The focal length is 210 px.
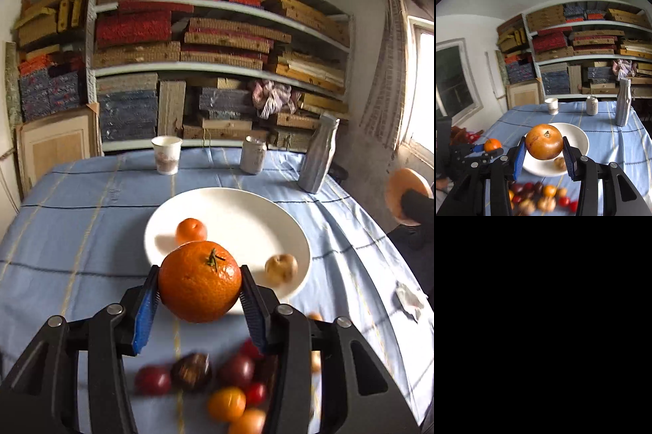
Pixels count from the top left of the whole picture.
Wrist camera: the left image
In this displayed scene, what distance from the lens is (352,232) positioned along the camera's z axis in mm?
399

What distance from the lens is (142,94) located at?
105.3 cm

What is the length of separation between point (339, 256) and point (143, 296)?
36.4cm

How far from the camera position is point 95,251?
0.934 ft

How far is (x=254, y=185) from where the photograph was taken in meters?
0.497

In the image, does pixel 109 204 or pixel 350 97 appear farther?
pixel 350 97

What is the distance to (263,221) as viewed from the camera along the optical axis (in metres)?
0.378

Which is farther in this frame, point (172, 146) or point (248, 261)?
point (172, 146)

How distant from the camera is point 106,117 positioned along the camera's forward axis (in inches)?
41.79

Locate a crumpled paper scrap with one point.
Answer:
(409,297)

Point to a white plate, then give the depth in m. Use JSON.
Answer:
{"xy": [235, 207], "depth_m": 0.396}

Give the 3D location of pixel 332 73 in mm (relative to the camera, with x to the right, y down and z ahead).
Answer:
(919, -1100, 1103)

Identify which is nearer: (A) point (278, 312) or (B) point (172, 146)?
(A) point (278, 312)

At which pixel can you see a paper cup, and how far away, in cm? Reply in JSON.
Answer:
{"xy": [166, 154], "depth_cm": 45.6}

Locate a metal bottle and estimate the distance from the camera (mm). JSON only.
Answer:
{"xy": [318, 154], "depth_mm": 454}

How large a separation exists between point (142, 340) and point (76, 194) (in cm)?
44.7

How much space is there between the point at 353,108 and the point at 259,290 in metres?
1.843

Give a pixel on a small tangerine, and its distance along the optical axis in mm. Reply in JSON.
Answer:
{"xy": [191, 230], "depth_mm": 283}

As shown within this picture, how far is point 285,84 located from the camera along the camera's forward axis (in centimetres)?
119.4

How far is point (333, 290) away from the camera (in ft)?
0.916

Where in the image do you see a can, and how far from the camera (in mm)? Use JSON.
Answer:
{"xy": [253, 154], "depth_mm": 507}

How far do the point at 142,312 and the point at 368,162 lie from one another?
1.771 m

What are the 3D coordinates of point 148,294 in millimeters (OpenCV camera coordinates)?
(-31, 36, 86)
